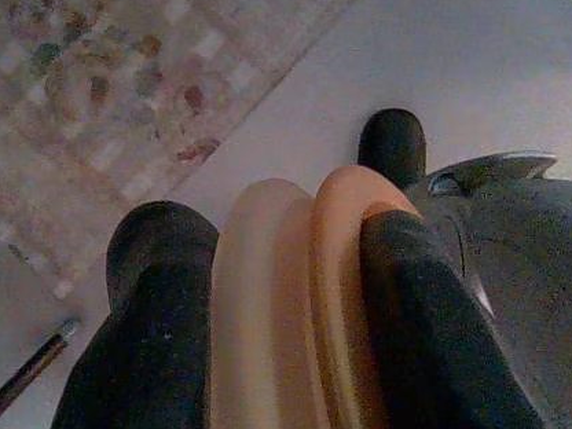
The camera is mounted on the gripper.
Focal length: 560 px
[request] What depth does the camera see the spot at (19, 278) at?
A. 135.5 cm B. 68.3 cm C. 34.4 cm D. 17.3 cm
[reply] B.
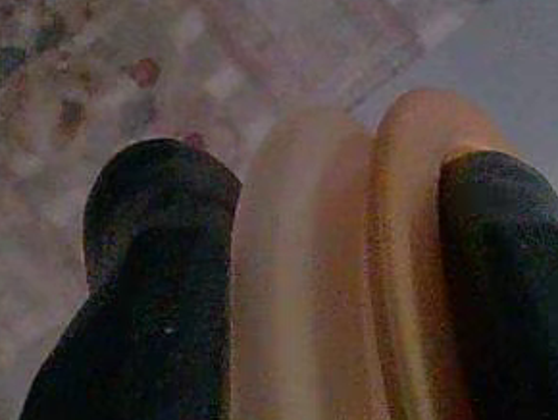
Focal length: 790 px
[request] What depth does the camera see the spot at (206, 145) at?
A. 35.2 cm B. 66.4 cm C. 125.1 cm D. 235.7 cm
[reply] B.
